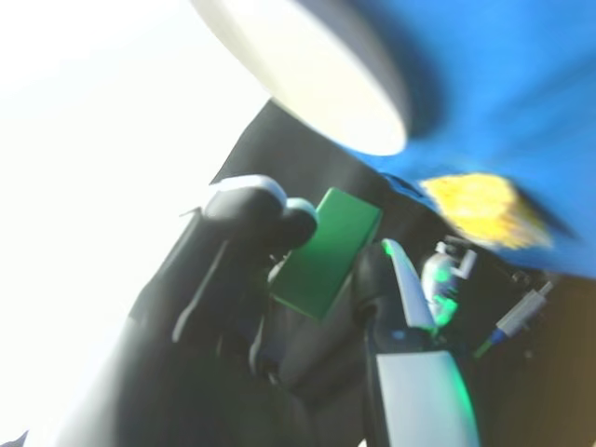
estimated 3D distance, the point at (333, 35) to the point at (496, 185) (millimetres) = 138
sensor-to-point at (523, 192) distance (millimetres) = 187
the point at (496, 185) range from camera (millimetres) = 199
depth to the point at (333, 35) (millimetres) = 129
